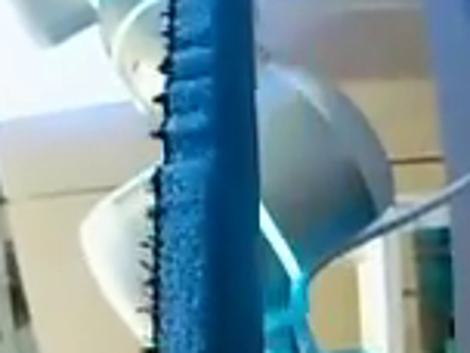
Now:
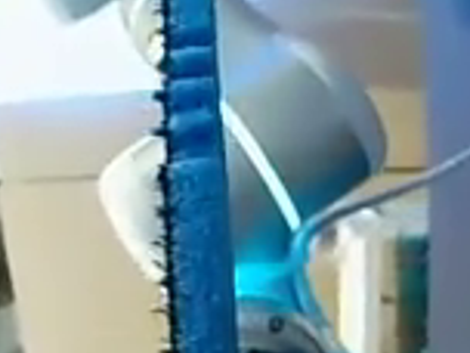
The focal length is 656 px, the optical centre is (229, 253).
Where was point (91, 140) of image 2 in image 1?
[95, 153]
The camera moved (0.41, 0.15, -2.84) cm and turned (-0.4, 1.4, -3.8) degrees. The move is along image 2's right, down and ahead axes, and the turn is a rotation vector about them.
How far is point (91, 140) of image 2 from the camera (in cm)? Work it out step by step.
Match in image 1: (95, 153)
Lens distortion: small
Without the rotation = (95, 153) rotated by (0.4, -1.4, 3.8) degrees = (85, 139)
Disparity in x = 85 - 91 = -6 px, too small to triangulate
Estimated depth ≈ 217.9 cm
